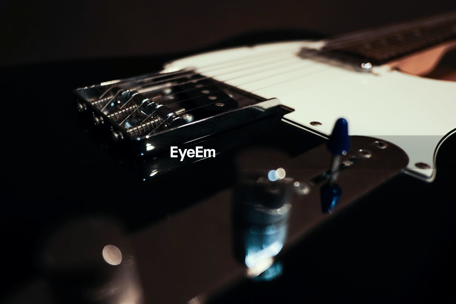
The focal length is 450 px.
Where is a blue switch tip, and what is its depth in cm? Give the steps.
Pixel: (339, 138)
Edges: (336, 154), (342, 118)
Size in pixels = sqrt((342 - 336)**2 + (154 - 118)**2) = 36 px
Actual size ~ 1.4 cm
Distance = focal length * actual size / size in pixels = 450 * 1.4 / 36 = 17.5 cm
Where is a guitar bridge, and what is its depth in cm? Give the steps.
Pixel: (168, 108)
Edges: (79, 110), (278, 106)
Size in pixels = sqrt((278 - 79)**2 + (110 - 106)**2) = 199 px
Actual size ~ 9.4 cm
Distance = focal length * actual size / size in pixels = 450 * 9.4 / 199 = 21.3 cm
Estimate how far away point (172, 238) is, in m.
0.145
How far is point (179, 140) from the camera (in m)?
0.190
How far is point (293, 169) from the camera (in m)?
0.174
